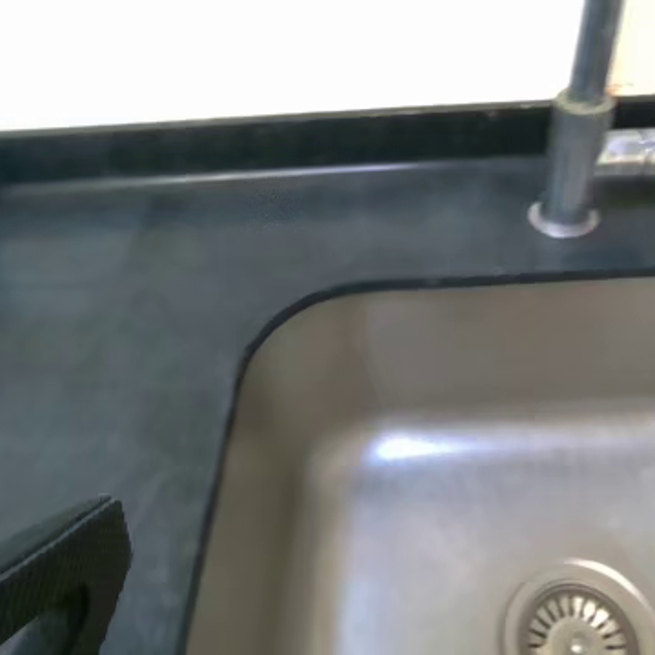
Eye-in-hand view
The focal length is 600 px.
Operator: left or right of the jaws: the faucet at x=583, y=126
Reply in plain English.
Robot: To line up with the faucet at x=583, y=126, the gripper must shift right.
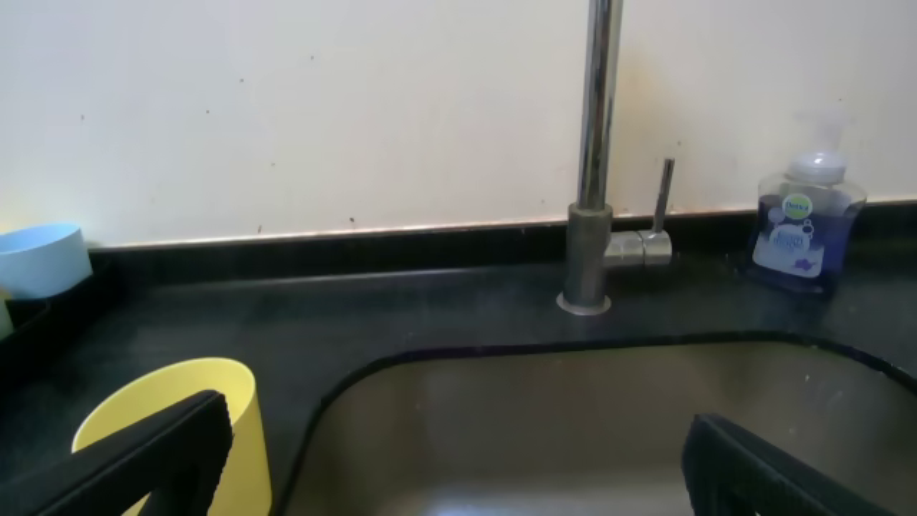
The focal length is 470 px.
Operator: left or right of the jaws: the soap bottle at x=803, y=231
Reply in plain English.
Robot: To line up with the soap bottle at x=803, y=231, the gripper must shift right.
